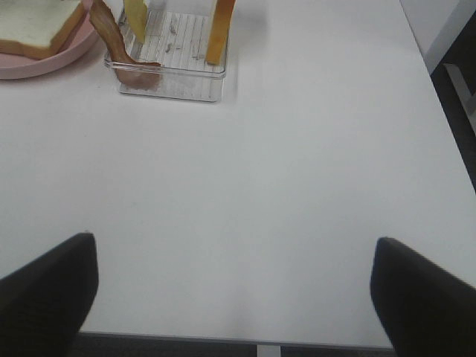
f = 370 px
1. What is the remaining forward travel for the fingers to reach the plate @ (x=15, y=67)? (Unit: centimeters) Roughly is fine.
32
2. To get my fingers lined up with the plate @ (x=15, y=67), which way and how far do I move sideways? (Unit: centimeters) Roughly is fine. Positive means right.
-24
